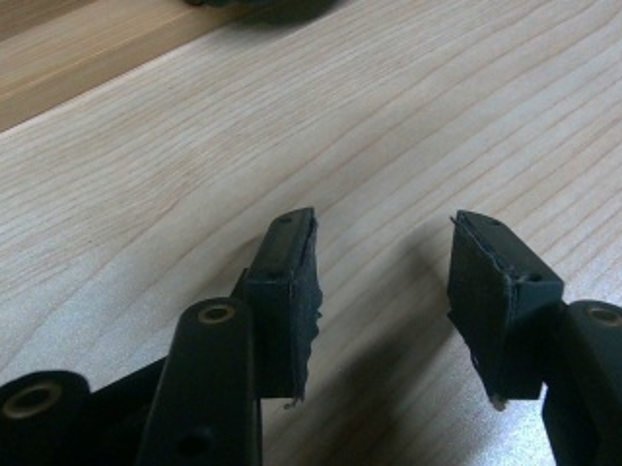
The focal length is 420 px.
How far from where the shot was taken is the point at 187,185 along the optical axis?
0.398ft

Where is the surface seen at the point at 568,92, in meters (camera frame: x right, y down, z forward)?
(0.083, -0.045, 0.128)

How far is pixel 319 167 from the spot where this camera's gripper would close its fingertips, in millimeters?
32

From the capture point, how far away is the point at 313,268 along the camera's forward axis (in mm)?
88

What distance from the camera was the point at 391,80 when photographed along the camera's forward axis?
0.434 feet

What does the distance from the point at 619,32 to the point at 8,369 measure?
20.7cm

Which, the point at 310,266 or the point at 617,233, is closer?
the point at 310,266

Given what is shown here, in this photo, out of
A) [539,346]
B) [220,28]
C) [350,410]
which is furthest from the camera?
[220,28]

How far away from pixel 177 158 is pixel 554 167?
0.110m

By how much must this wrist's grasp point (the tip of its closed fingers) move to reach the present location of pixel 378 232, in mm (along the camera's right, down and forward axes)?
(-1, -7, 2)

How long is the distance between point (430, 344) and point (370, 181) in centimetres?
4.7

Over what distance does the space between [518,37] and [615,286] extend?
0.287 ft

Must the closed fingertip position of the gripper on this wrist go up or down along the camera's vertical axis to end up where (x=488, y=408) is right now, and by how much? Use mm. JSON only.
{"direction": "down", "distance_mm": 35}

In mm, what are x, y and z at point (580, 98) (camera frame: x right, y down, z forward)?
(86, -43, 127)

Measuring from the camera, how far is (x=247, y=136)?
4.99 inches

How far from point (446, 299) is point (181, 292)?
6.8 cm

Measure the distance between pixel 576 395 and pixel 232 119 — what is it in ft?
0.364

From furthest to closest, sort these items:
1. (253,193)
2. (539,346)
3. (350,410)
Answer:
(253,193) → (350,410) → (539,346)

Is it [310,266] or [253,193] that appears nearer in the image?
[310,266]

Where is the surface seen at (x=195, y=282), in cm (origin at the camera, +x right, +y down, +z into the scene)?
(-2.9, 1.3, 11.1)

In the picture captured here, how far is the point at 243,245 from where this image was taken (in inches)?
4.49

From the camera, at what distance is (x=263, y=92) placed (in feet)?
0.435

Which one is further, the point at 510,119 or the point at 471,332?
the point at 510,119

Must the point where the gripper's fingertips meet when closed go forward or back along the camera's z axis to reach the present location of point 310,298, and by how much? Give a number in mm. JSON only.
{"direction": "back", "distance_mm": 28}

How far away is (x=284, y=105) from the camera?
0.130 m

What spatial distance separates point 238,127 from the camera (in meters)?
0.128

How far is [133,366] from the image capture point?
104 mm
